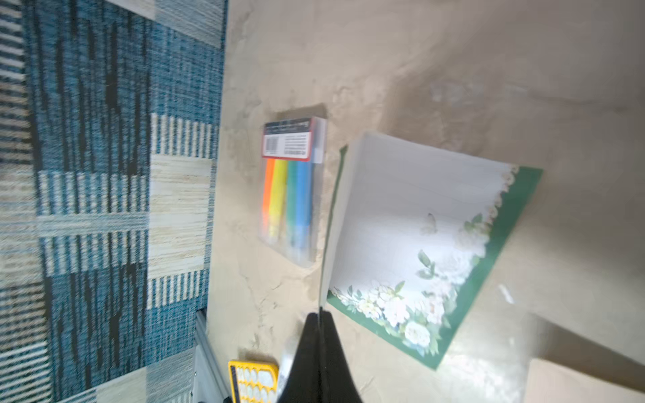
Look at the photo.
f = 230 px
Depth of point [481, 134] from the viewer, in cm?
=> ~12.7 centimetres
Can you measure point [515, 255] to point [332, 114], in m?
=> ~0.164 metres
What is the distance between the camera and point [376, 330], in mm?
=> ~177 millimetres
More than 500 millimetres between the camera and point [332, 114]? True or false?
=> false
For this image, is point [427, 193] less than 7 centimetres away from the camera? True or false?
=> false
